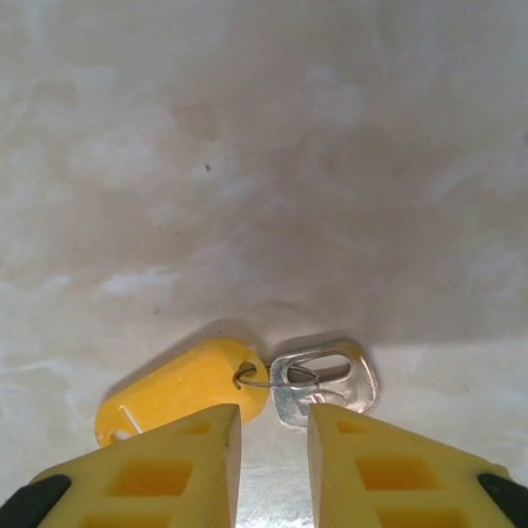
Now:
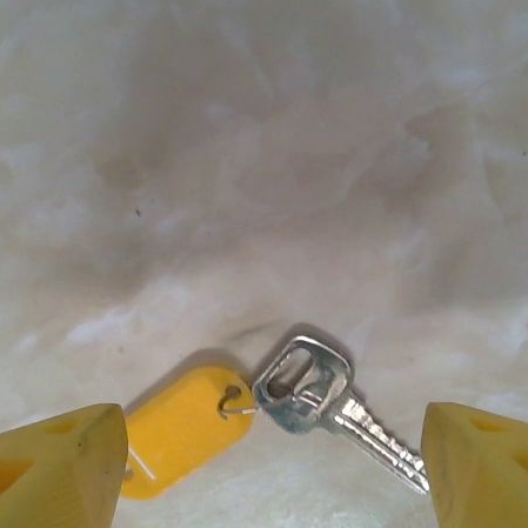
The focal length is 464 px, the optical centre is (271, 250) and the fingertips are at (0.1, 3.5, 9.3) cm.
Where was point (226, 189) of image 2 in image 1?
[310, 164]
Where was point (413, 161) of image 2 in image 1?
[523, 178]
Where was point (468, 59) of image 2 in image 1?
out of view
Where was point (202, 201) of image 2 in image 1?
[281, 172]
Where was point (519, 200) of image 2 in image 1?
out of view
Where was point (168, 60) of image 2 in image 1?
[279, 6]
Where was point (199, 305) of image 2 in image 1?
[251, 281]
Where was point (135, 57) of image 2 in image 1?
out of view
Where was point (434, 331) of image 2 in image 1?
[500, 363]
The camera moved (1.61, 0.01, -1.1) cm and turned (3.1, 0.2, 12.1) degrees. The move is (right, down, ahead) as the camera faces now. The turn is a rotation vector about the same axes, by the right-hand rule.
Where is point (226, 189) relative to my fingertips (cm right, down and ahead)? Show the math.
Match in image 1: (310, 164)
Lens distortion: small
Corrected for the turn = (310, 164) rotated by (-3.1, -0.2, -12.1) degrees = (292, 184)
Disparity in x = 292 − 226 = 66 px
Pixels from centre = 292 − 271 = 21 px
Depth = (focal length × move right − pixels from centre × move ahead) ÷ disparity = (464 × 1.61 − 21 × (-1.1)) ÷ 66 = (747.04 − (-23.1)) ÷ 66 = 770.14 ÷ 66 = 11.7 cm
Right of the camera = (x − centre x) × depth ÷ focal length = (226 − 271) × 11.7 ÷ 464 = -1.1 cm
Down from the camera = (y − centre y) × depth ÷ focal length = (189 − 250) × 11.7 ÷ 464 = -1.5 cm
From the fingertips = (right, down, depth) − fingertips = (-1.1, -1.5, 11.7) − (0.1, 3.5, 9.3) = (-1.2, -5.0, 2.4) cm
Between the fingers? no
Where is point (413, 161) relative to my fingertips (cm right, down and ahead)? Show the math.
Match in image 1: (523, 178)
Lens distortion: small
Corrected for the turn = (523, 178) rotated by (-3.1, -0.2, -12.1) degrees = (501, 153)
Disparity in x = 501 − 413 = 88 px
Pixels from centre = 501 − 271 = 230 px
Depth = (focal length × move right − pixels from centre × move ahead) ÷ disparity = (464 × 1.61 − 230 × (-1.1)) ÷ 88 = (747.04 − (-253)) ÷ 88 = 1000.04 ÷ 88 = 11.4 cm
Right of the camera = (x − centre x) × depth ÷ focal length = (413 − 271) × 11.4 ÷ 464 = 3.5 cm
Down from the camera = (y − centre y) × depth ÷ focal length = (161 − 250) × 11.4 ÷ 464 = -2.2 cm
From the fingertips = (right, down, depth) − fingertips = (3.5, -2.2, 11.4) − (0.1, 3.5, 9.3) = (3.4, -5.7, 2.1) cm
Between the fingers? no
